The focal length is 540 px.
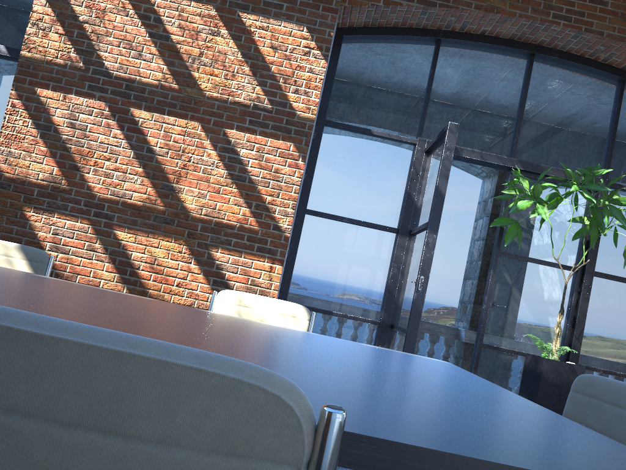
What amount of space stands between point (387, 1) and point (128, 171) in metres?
2.54

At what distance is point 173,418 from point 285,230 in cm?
389

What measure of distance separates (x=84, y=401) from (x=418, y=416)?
2.30 ft

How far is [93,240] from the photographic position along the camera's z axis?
427cm

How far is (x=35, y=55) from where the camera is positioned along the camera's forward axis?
14.3 feet

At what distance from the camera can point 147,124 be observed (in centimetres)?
434

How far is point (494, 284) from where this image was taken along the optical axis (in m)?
4.83

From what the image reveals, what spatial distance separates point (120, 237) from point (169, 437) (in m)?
4.09

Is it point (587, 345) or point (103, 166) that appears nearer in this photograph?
point (103, 166)

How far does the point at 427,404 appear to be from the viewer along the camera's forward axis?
1.16m

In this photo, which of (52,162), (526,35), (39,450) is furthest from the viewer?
(526,35)

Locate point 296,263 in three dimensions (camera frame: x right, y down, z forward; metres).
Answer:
(-0.14, 0.06, 4.79)

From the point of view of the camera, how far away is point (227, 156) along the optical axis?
4.35 m

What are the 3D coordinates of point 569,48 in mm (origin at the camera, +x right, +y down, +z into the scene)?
(2284, -1856, 4825)

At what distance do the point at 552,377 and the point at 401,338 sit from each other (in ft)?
3.78

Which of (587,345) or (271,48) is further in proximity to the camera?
(587,345)

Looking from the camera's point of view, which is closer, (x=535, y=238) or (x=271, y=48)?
(x=271, y=48)

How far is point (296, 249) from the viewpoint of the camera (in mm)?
4712

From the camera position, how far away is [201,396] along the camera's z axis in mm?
442

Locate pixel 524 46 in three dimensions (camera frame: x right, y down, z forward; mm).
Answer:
(1906, -1897, 4887)

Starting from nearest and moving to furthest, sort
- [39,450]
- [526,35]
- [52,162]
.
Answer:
[39,450], [52,162], [526,35]

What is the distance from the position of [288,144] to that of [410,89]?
1354 mm

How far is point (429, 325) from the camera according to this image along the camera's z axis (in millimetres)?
8109
